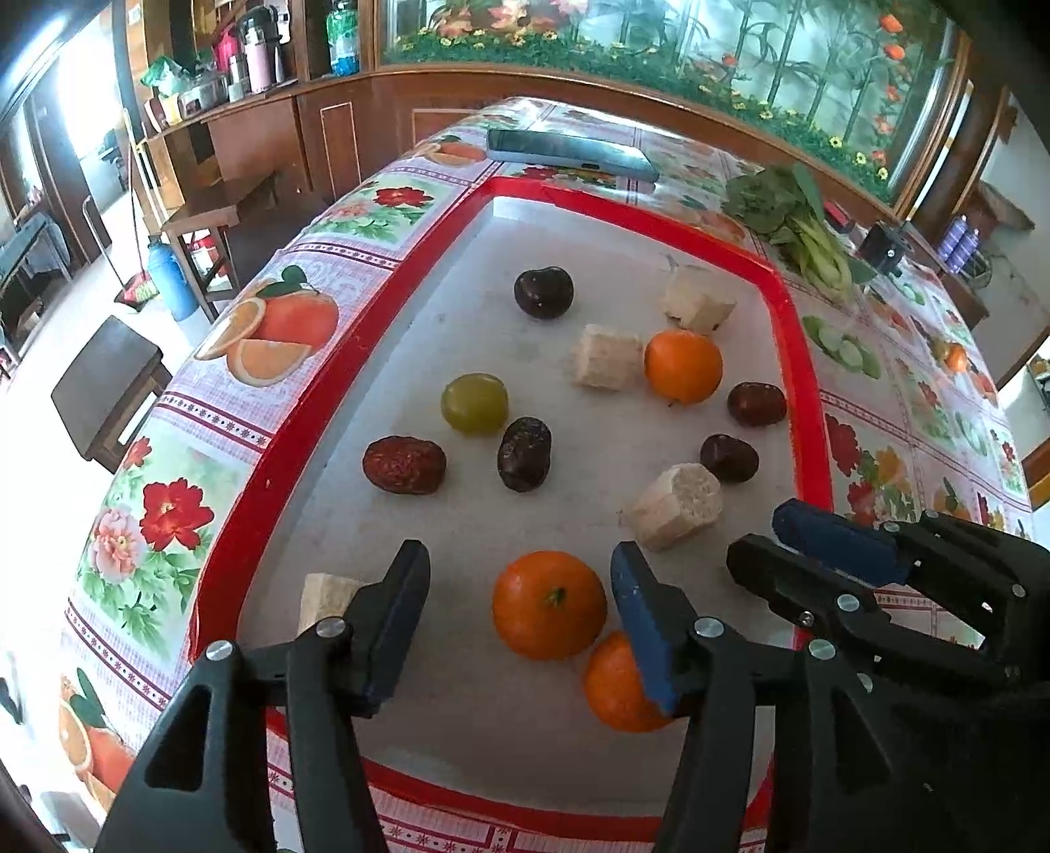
Q1. Determine whether the green grape at 476,404 is wider than 0.5 inches. (yes/no)
A1. Yes.

Q2. How far from the camera would you say the phone at 508,146 is?
A2. About 11.7 inches.

Q3. The green grape at 476,404 or the red-rimmed white tray at 483,729: which one is nearer the camera?
A3. The red-rimmed white tray.

